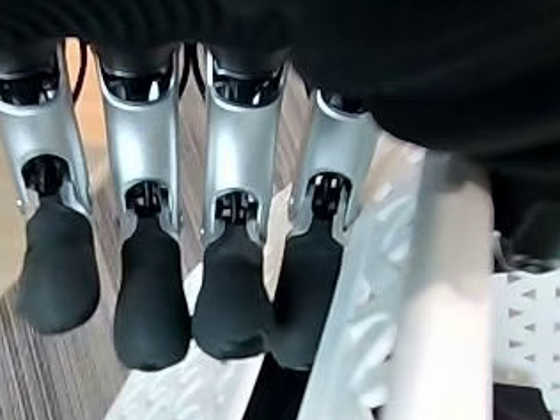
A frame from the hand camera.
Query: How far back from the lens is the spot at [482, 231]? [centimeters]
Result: 8.1 centimeters
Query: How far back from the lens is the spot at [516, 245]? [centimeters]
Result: 9.9 centimeters
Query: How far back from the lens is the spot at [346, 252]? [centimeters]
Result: 10.6 centimeters
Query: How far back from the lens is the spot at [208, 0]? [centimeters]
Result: 6.8 centimeters
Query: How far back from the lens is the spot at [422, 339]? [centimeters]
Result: 6.9 centimeters
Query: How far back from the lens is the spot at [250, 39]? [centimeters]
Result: 7.5 centimeters
